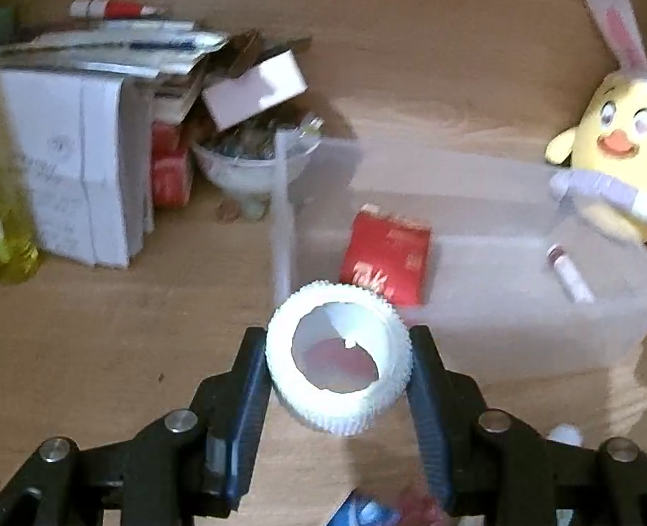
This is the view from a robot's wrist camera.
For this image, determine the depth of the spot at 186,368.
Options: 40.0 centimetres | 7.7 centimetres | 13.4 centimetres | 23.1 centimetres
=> 23.1 centimetres
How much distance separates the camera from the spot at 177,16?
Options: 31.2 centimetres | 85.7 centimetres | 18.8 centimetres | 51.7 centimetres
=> 31.2 centimetres
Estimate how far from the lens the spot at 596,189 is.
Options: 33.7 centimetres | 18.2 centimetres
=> 33.7 centimetres
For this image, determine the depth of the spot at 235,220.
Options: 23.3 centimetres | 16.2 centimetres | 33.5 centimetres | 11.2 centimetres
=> 33.5 centimetres
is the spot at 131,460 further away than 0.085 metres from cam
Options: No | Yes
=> No
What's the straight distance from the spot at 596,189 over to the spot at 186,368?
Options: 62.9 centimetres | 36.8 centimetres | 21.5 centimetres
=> 36.8 centimetres
